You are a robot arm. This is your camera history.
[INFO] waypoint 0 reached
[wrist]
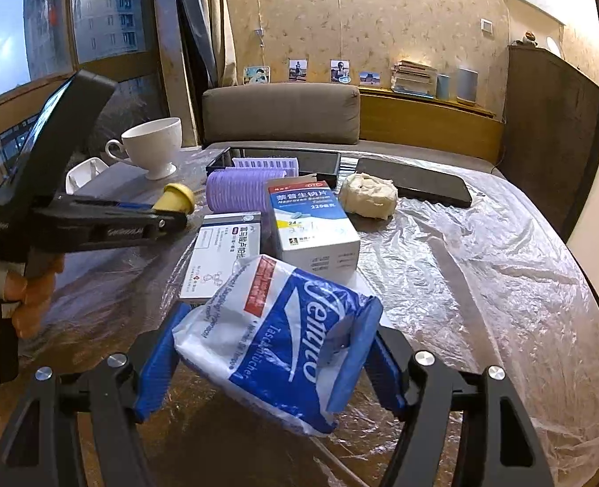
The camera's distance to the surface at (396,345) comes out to 0.085 m.
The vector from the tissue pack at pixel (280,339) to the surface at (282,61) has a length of 1.834 m.
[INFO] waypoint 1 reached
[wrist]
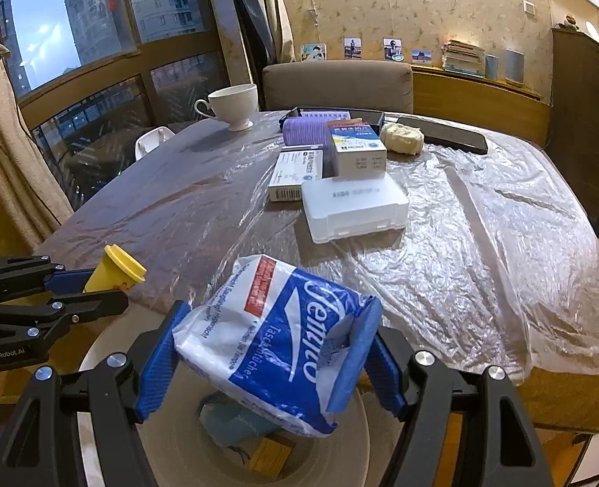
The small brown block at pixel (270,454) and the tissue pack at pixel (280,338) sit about 0.329 m from each other.
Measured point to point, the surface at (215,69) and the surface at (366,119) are 1.585 m apart.
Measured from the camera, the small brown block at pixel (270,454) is 0.291 m away.
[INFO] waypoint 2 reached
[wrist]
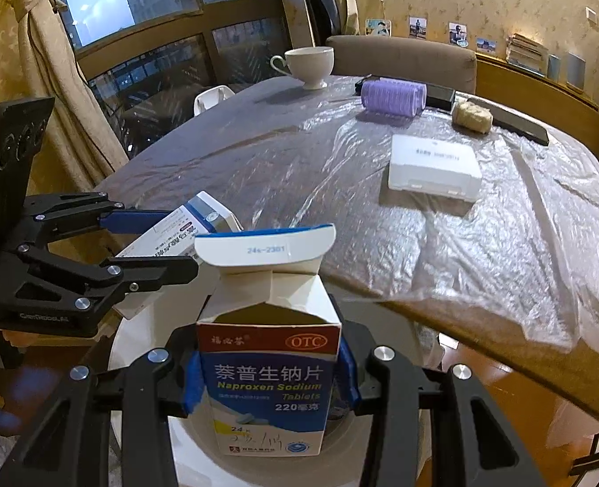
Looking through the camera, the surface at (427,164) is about 0.190 m away.
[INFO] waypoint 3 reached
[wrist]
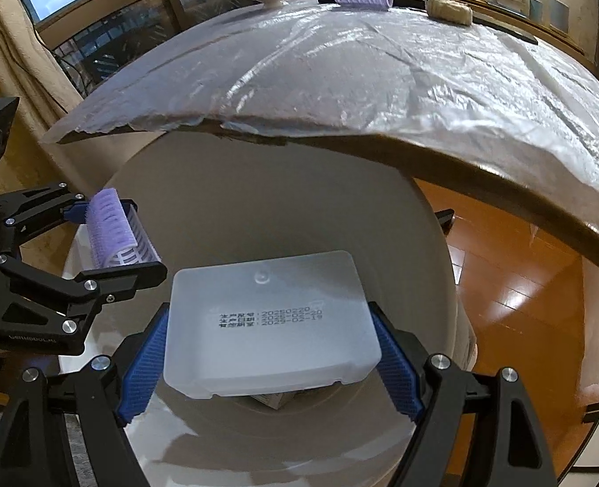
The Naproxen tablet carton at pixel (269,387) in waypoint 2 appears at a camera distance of 0.085 m.
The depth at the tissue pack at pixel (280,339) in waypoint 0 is 0.086 m.
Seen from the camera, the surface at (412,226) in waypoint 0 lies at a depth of 0.231 m.
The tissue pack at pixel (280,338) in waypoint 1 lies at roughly 0.087 m from the camera.
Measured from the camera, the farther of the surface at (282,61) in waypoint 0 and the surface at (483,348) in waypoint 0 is the surface at (282,61) in waypoint 0.
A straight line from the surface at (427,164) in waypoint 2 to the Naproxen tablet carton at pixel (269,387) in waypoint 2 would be 0.188 m long.
